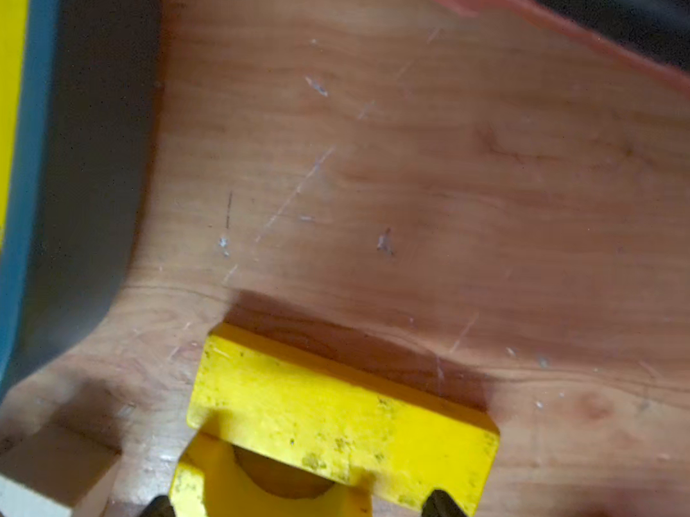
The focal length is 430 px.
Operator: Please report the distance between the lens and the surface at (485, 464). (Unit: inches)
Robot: Depth: 5.0 inches.
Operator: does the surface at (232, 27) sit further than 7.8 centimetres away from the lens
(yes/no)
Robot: Yes
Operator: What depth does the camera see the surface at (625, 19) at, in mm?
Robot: I'd estimate 99 millimetres.
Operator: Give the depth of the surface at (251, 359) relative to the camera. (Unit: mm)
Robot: 126 millimetres.
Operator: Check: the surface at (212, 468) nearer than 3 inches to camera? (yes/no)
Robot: No
